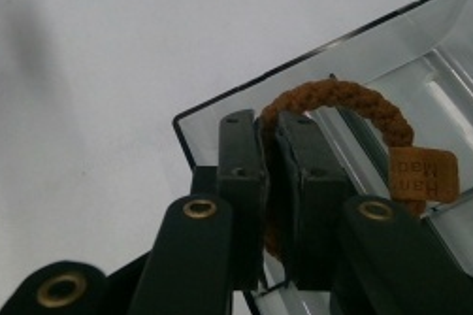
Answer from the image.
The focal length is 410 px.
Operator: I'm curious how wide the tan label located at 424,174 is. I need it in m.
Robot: Looks like 0.013 meters.
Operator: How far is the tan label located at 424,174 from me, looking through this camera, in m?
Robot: It's about 0.085 meters away.
